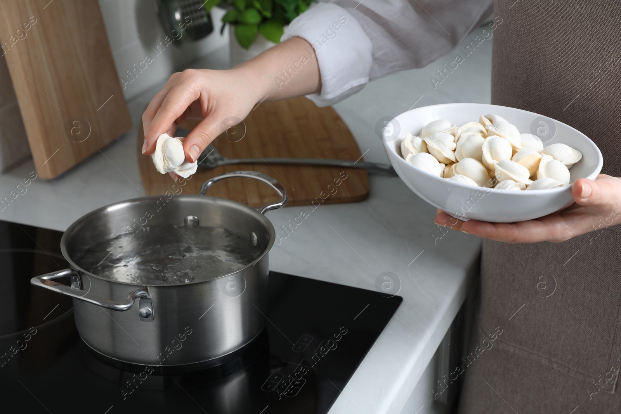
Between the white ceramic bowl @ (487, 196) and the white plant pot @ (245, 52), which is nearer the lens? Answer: The white ceramic bowl sits closer.
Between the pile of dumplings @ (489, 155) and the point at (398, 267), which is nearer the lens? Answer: The pile of dumplings @ (489, 155) sits closer.
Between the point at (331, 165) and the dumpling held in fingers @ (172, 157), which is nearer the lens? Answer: The dumpling held in fingers @ (172, 157) sits closer.
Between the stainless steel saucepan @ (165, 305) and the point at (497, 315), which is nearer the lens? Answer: The stainless steel saucepan @ (165, 305) sits closer.
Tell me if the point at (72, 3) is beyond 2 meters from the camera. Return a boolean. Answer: False
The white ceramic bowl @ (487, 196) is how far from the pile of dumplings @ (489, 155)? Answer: 6.3 centimeters
